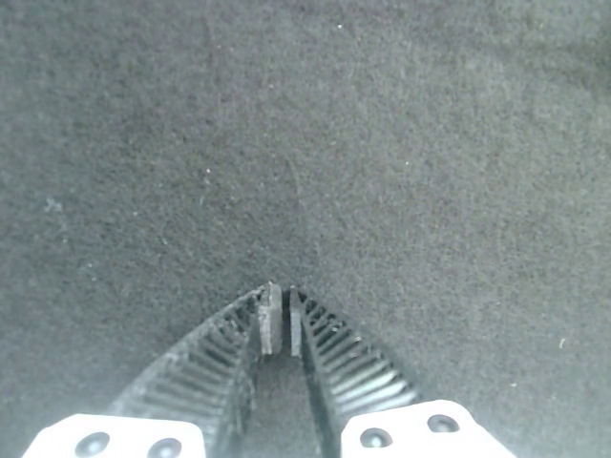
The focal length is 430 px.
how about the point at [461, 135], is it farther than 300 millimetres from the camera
No.
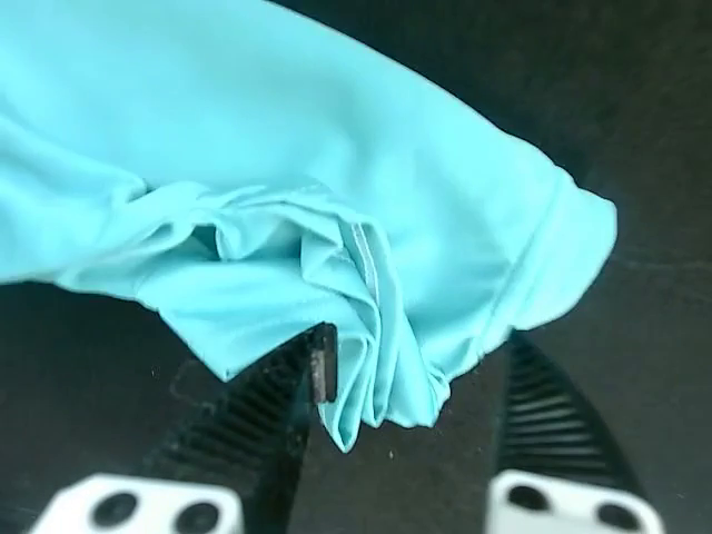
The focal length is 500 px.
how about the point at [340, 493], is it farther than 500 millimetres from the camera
No.
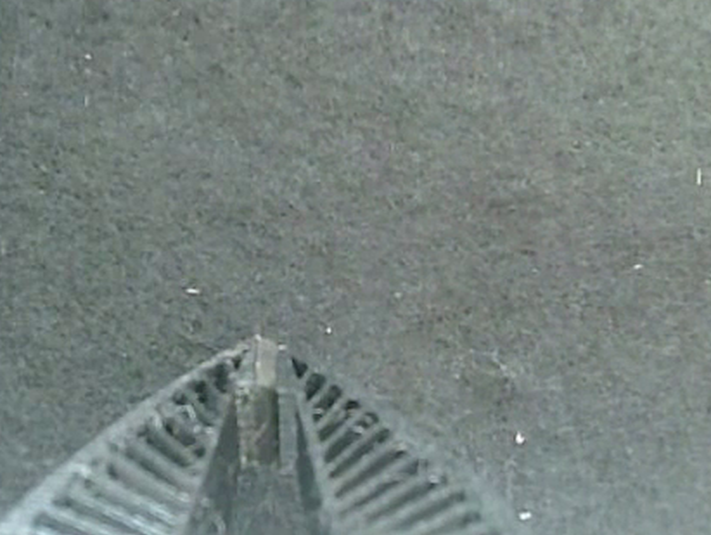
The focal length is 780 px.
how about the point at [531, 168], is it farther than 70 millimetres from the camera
Yes.
